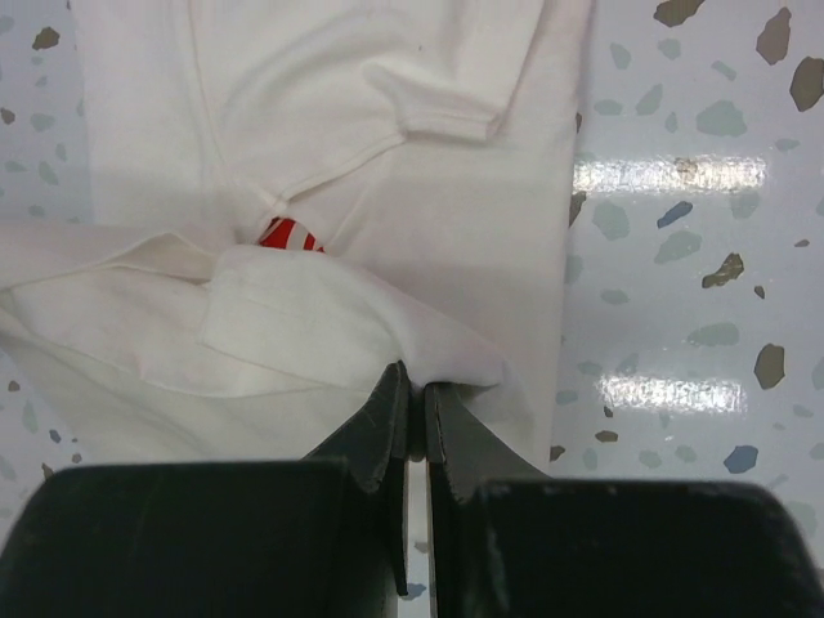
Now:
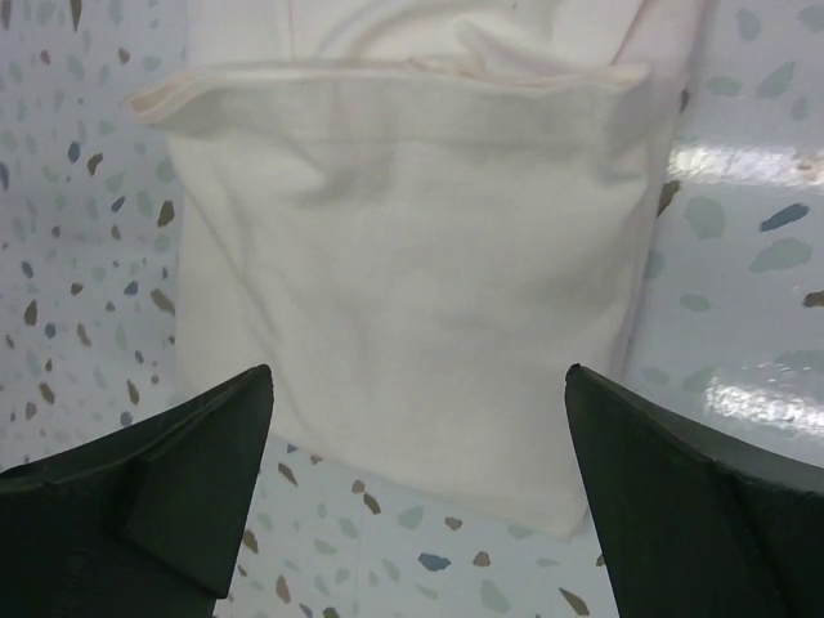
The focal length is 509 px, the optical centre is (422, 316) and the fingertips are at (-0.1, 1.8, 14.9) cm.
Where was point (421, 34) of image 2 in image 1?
[333, 76]
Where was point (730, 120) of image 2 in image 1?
[618, 136]
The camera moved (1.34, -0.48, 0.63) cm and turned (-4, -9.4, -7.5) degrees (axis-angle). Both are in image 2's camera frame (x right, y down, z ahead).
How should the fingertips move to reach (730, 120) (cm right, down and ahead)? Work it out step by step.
In image 1: (618, 136)
Lens distortion: small, but the parallax is too slight for a reliable depth
Depth by eye ≈ 19.3 cm
Right of the camera ≈ 11.9 cm
Down from the camera ≈ -7.6 cm
From the fingertips = (right, down, depth) - fingertips = (11.9, -7.6, 19.3) - (-0.1, 1.8, 14.9) = (12.0, -9.4, 4.4) cm
Is that point where the fingertips would close? no
